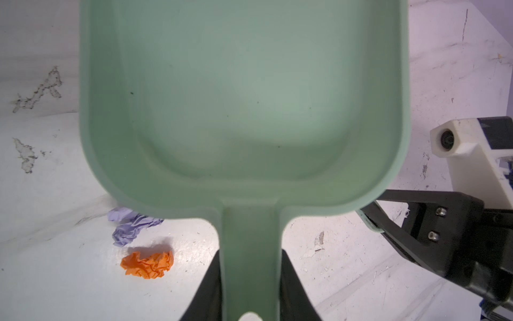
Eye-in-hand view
Question: From the wrist camera view, how far is the orange paper scrap from the fingertips? Give it in cm. Round it.
Answer: 14 cm

Question: Move the end effector until it points at the loaded mint-green plastic dustpan — how far in each direction, sideways and vertical? Give it in cm. Round it.
Answer: 1 cm to the right and 8 cm up

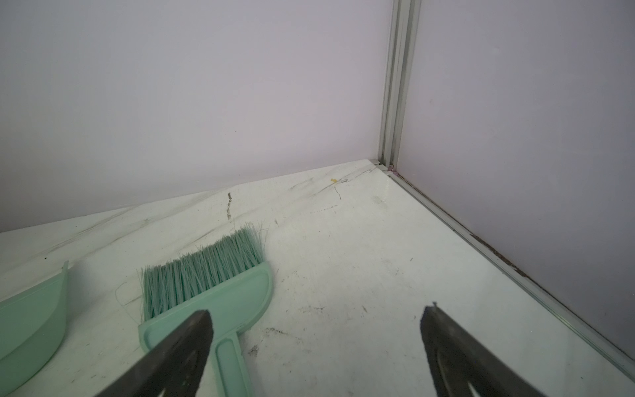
Question: From the wrist camera view, how far is the green brush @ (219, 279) from the fingertips? Give it in cm. Round it.
Answer: 18 cm

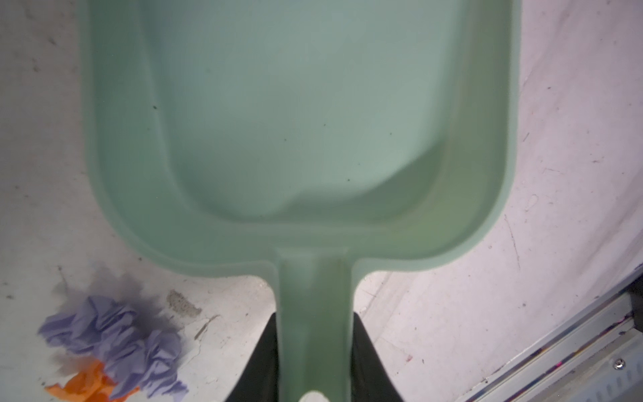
Question: From the wrist camera view, how far is the mint dustpan from the fingertips? Give it in cm. Round it.
Answer: 8 cm

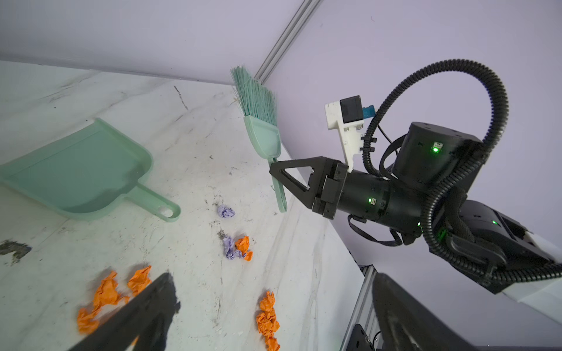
Question: From the wrist camera view, how far is the green dustpan @ (82, 173) from the fingertips? Give it in cm. Round it.
Answer: 35 cm

